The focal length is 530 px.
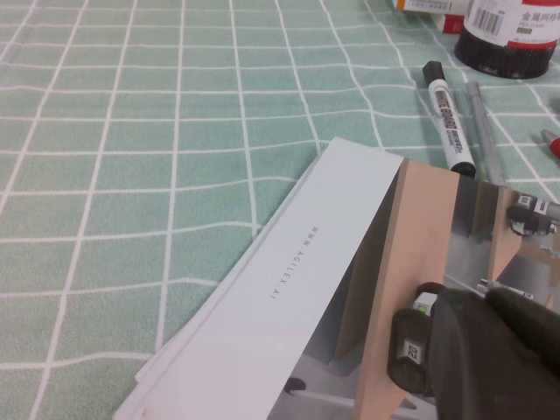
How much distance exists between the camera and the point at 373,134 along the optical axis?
15.52 inches

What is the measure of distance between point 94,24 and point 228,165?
27.2 cm

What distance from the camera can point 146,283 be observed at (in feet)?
0.91

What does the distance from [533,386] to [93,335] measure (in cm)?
21.9

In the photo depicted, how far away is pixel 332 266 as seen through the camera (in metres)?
0.28

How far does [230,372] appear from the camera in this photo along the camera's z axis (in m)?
0.23

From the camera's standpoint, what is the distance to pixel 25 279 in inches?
10.89

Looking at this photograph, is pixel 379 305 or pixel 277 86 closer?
pixel 379 305

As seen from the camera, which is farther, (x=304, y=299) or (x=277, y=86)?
(x=277, y=86)

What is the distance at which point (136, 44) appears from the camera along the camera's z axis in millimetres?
499

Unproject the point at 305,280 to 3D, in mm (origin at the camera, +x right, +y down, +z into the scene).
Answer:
(16, 33, 272)

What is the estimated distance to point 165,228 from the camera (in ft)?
1.02

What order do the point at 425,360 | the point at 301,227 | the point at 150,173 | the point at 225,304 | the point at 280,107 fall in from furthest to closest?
the point at 280,107, the point at 150,173, the point at 301,227, the point at 225,304, the point at 425,360

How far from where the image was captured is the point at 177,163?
35.9 centimetres

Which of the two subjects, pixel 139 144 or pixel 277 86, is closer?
pixel 139 144

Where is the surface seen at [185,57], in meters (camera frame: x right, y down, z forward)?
(-0.080, -0.144, 0.481)

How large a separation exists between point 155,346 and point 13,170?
0.17 m

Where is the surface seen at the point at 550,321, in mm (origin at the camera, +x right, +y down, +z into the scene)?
(49, 19, 95)

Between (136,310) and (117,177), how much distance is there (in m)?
0.11

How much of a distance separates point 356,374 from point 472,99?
27.8cm

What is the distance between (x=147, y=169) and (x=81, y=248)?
79mm

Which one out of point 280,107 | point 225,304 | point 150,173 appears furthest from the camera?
point 280,107

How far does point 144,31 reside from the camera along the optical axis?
0.52m
